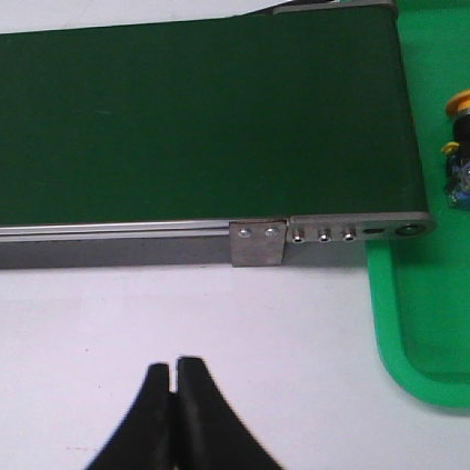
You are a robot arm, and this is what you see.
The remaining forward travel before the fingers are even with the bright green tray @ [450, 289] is 22.5 cm.
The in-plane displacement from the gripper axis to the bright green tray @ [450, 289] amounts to 17.3 cm right and 7.4 cm down.
